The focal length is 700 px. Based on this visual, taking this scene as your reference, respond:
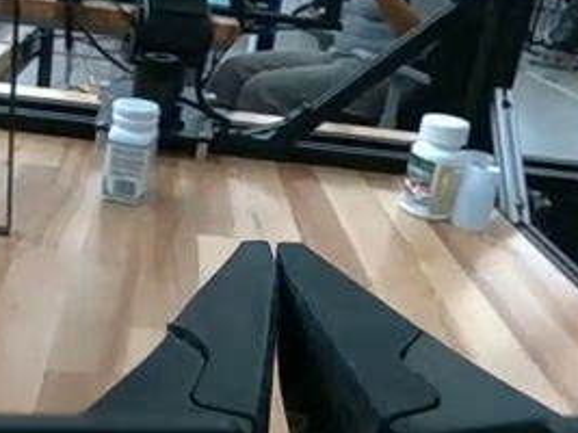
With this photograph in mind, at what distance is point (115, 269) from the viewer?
1.670ft

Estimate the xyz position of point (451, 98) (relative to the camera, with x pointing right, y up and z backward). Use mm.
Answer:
(186, 138, -823)

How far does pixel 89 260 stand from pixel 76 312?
69 millimetres

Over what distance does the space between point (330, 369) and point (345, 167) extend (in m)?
0.731

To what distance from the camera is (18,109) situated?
0.744 meters

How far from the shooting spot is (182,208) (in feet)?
2.053

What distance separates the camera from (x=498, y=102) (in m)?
0.780

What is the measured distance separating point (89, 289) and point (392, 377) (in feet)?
1.434

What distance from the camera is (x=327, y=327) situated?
0.078 meters

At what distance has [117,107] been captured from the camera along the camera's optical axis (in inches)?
23.99

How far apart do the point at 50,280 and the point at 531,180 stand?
1.892 feet

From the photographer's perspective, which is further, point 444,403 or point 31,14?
point 31,14

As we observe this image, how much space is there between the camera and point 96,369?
402 mm

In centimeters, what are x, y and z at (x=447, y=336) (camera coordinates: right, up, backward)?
(10.8, -8.2, -50.9)

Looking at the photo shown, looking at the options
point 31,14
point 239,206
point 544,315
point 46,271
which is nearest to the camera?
point 46,271

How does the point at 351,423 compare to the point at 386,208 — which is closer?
the point at 351,423

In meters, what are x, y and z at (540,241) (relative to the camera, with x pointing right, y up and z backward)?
(0.236, -0.022, -0.693)

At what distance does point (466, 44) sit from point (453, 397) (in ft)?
2.555

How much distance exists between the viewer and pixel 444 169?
2.234ft

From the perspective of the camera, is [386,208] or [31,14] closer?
[386,208]

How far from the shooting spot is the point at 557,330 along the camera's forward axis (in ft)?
1.790

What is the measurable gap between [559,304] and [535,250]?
103 mm

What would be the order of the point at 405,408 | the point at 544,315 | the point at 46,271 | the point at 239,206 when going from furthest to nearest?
the point at 239,206 > the point at 544,315 > the point at 46,271 > the point at 405,408
